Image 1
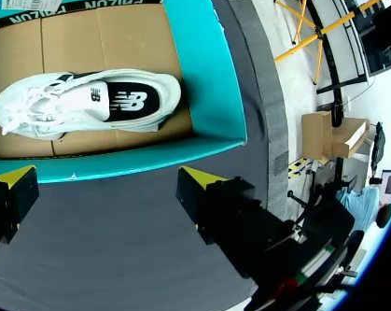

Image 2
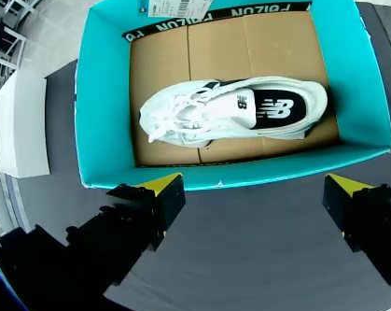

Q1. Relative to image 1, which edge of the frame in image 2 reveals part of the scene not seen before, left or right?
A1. Left.

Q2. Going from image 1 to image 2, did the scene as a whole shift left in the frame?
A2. No.

